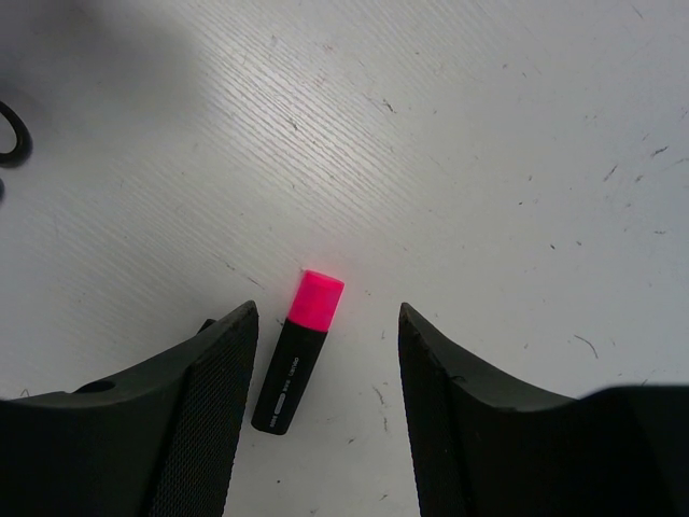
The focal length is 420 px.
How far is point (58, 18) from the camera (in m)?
0.225
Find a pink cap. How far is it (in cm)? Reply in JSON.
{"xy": [317, 298], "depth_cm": 25.8}
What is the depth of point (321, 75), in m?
0.255
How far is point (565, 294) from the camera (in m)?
0.306
